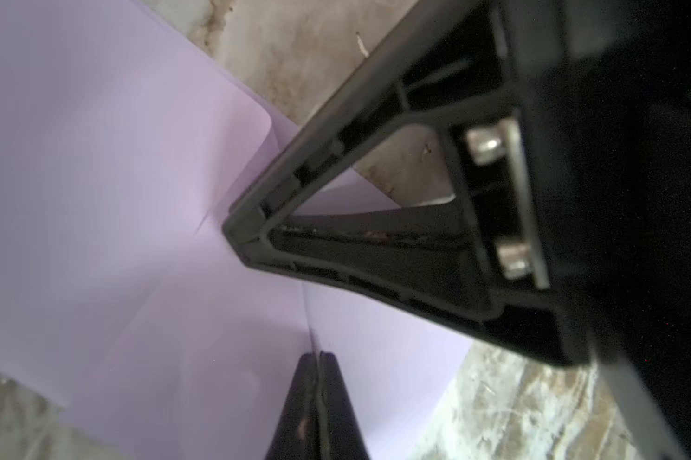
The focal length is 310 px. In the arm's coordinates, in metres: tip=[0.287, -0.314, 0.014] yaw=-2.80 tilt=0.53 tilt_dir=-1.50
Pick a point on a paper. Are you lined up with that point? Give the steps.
Paper: at (74, 143)
Spot straight below the gripper: (315, 368)
Offset right in the picture ≈ -0.069 m
Offset up in the picture ≈ 0.065 m
Picture right, in the arm's axes = (cos(yaw), sin(yaw)) = (cos(-2.80), sin(-2.80)) = (-0.942, -0.335)
Picture up, in the arm's axes = (-sin(yaw), cos(yaw)) = (0.335, -0.942)
Move = offset right × picture right + offset up × picture up = -0.069 × (-0.942, -0.335) + 0.065 × (0.335, -0.942) = (0.087, -0.038) m
Goal = tip + move = (0.287, -0.314) + (0.087, -0.038) = (0.374, -0.352) m
Distance to move = √(0.087² + (-0.038)²) = 0.095 m
Lined up (within 0.02 m)? 0.095 ≥ 0.02, so no
